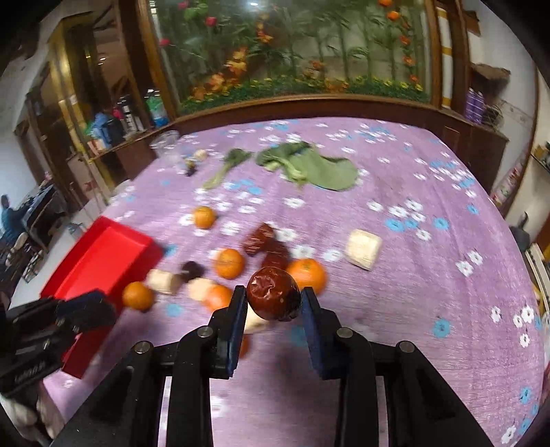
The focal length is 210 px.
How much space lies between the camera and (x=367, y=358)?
0.061 m

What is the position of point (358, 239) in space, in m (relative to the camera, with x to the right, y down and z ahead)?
(0.086, 0.002, 0.198)

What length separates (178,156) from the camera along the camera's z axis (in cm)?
49.8

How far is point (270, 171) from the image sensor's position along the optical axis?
0.375 meters

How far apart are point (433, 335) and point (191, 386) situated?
0.673ft

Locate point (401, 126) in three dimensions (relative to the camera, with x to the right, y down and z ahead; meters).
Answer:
(0.390, -0.335, 0.480)

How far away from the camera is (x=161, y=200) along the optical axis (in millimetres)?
380

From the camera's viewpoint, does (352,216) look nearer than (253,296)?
No

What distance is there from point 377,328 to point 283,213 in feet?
0.619

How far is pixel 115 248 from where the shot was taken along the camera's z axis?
303 millimetres

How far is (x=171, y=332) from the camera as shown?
0.616 ft

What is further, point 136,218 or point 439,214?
point 136,218

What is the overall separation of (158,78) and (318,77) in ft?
3.544

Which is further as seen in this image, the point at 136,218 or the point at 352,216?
the point at 136,218

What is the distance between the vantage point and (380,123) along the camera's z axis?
1.651ft

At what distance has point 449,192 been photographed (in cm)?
26.7

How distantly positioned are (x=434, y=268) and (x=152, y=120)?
1.792 m

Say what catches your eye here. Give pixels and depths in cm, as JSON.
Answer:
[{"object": "wooden ledge", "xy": [309, 103], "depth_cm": 103.9}, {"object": "lone pale chunk", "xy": [363, 248], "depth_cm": 19.3}, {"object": "wrinkled red date", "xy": [273, 295], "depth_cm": 11.5}]
